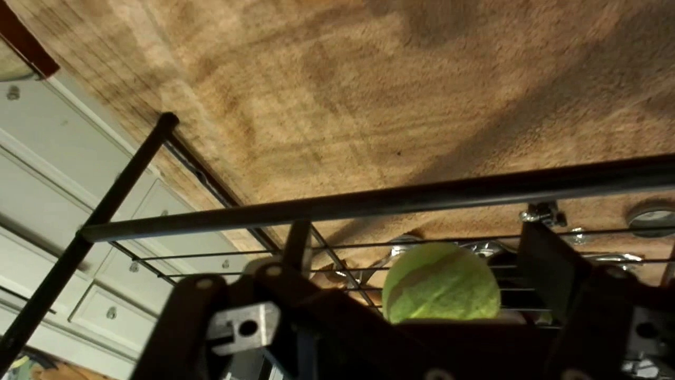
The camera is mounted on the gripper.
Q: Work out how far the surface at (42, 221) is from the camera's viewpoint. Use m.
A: 1.362m
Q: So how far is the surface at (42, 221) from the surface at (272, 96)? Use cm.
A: 142.5cm
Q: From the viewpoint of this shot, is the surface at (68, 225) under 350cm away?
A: yes
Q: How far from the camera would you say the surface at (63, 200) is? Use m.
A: 1.438m
